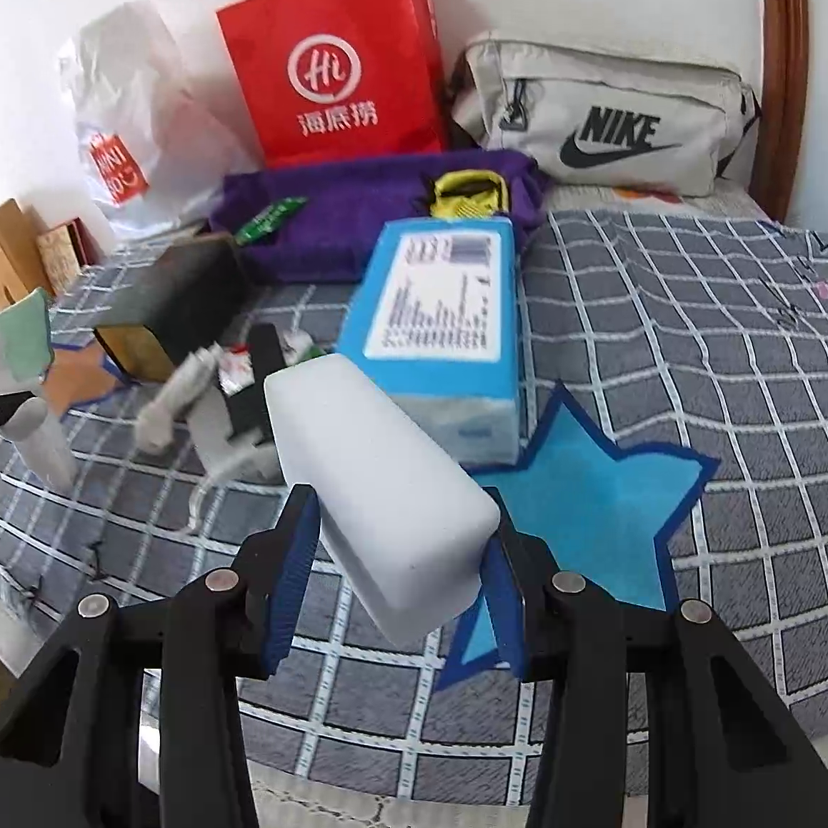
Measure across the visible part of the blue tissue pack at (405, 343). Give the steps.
True span ≈ 9.2 cm
Opposite edges: (335, 347), (521, 338)
Span in the image = sqrt((521 - 335)^2 + (347 - 338)^2) = 186 px
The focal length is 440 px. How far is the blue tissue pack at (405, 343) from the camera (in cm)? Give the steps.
Depth = focal length * true span / span in the image = 440 * 9.2 / 186 = 21.8 cm
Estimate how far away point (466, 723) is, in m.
0.136
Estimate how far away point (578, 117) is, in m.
0.370
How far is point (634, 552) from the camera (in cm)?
16.8
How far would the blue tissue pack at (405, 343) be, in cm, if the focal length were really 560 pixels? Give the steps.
Depth = focal length * true span / span in the image = 560 * 9.2 / 186 = 27.7 cm
